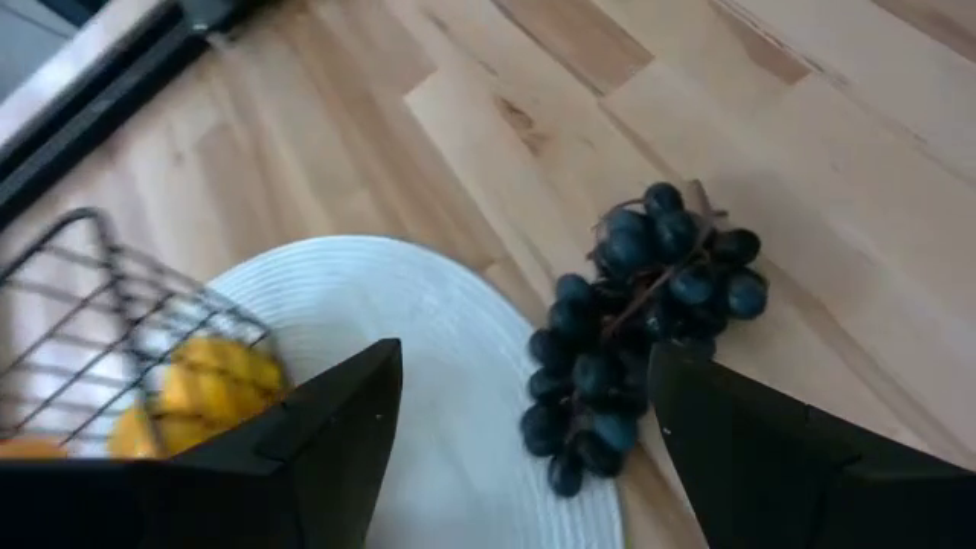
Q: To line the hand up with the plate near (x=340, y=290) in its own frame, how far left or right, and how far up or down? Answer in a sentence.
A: Aligning the claw with the plate near (x=340, y=290) in the end effector's frame takes 107mm left and 59mm down.
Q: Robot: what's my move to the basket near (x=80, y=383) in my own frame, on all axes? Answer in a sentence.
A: The basket is 323mm left, 146mm down and 224mm forward.
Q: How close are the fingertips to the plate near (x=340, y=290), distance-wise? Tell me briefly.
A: Something like 231mm.
